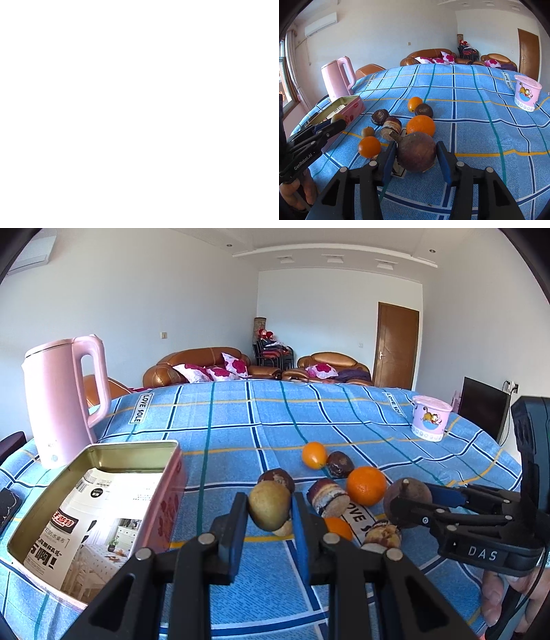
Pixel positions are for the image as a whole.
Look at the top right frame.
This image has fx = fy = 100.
Please compute the straight-line distance between pixel 354,48 and the pomegranate located at 417,152.
[A] 10940 mm
[B] 2526 mm
[C] 5257 mm
[D] 22765 mm
B
Give the depth of pixel 422,185 relative to the camera.
[A] 57 mm
[B] 109 mm
B
How far into the scene is pixel 461,53, counting from the camera?
[A] 6357 mm
[B] 3077 mm
[C] 13133 mm
B
Please tell me the depth of the pomegranate located at 417,152 as seen from the camera.
[A] 176 mm
[B] 99 mm
B
I want to know how far pixel 354,48 is from the camera.
[A] 760 mm
[B] 1607 mm
[C] 3396 mm
B
What's the straight distance from pixel 422,185 over to pixel 461,53?
[A] 7390 mm
[B] 22922 mm
[C] 13015 mm
[D] 4196 mm
D
How far back is pixel 438,122 relative to pixel 331,130, as seen by the camera?
[A] 293 mm
[B] 541 mm
[C] 86 mm
[D] 158 mm
C
Along the viewing direction, how far away is pixel 432,33?
[A] 1399 mm
[B] 2511 mm
[C] 779 mm
[D] 4507 mm
B
